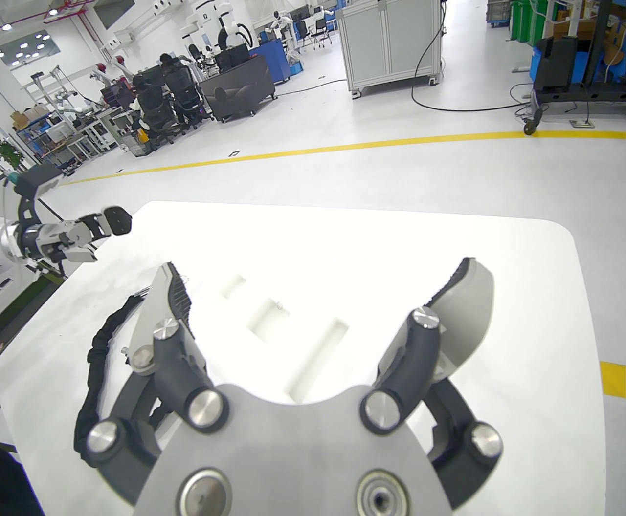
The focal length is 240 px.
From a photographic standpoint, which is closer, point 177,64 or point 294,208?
point 294,208

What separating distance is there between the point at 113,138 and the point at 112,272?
21.592 ft

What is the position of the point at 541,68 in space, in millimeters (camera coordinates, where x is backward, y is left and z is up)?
(-1294, -1534, 1173)

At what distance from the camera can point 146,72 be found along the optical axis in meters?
3.852

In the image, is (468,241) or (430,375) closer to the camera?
(430,375)

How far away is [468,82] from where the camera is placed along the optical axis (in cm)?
215.9

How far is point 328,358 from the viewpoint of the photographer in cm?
24.9

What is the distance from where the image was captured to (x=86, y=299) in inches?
20.35

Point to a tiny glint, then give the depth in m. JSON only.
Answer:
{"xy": [278, 305], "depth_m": 0.314}

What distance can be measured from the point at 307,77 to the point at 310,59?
175.0 centimetres

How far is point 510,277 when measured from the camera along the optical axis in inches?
10.52

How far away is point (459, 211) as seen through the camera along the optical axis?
1.145 metres

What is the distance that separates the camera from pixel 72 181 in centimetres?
471.2

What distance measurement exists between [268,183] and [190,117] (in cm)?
365.9

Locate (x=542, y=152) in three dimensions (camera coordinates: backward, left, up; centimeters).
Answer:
(-123.7, -139.9, 57.5)

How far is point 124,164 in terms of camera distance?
4213 millimetres

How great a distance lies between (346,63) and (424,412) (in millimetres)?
3233

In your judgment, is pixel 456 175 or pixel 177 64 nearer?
pixel 456 175
